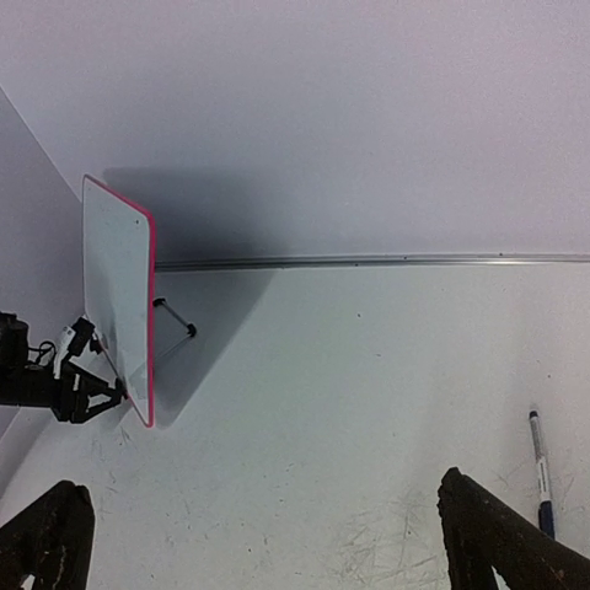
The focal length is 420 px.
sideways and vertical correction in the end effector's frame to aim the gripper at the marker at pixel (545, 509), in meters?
Go 0.265 meters to the right and 0.228 meters down.
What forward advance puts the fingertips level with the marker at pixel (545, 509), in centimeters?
11.9 centimeters in the pointing direction.
